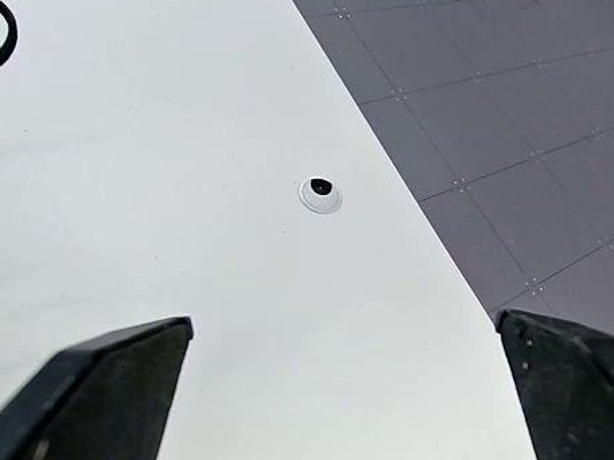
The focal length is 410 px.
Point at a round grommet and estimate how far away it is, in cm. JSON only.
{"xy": [319, 195], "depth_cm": 51.8}
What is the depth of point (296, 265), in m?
0.473
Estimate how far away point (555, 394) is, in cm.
7.7
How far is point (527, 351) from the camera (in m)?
0.089
